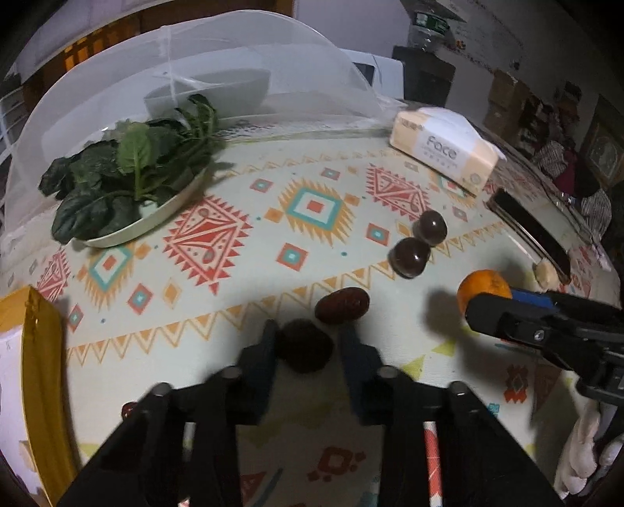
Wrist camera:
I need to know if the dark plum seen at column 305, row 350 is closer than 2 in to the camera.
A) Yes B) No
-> B)
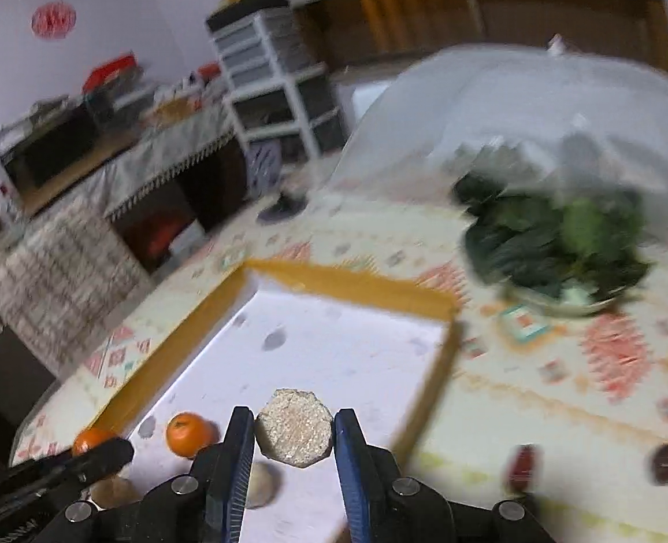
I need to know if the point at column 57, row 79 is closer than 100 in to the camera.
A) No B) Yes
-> B)
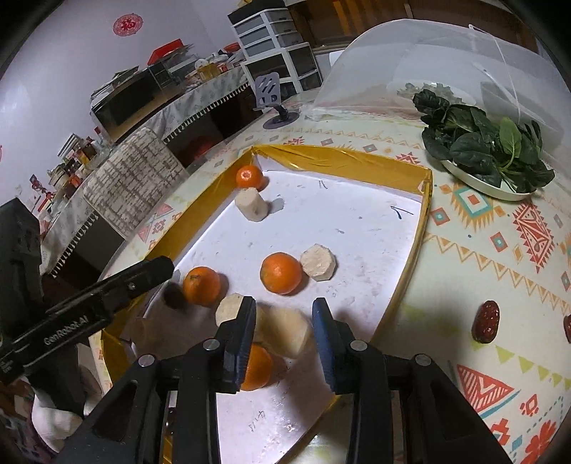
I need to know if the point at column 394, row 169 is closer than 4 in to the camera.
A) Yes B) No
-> B)
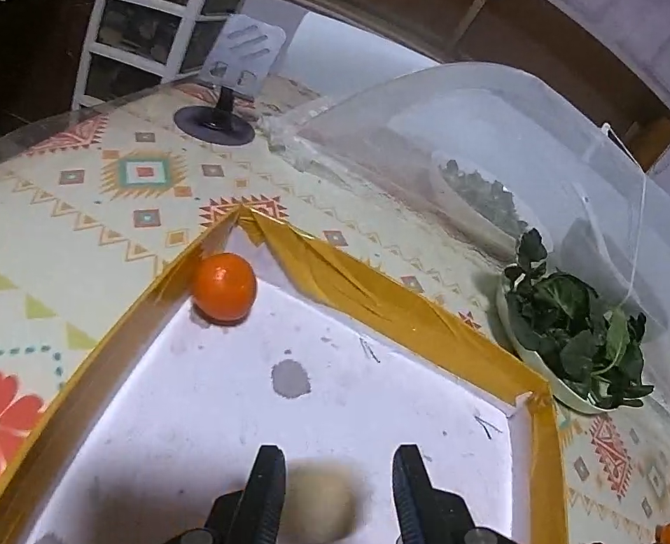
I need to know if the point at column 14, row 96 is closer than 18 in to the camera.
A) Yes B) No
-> B)
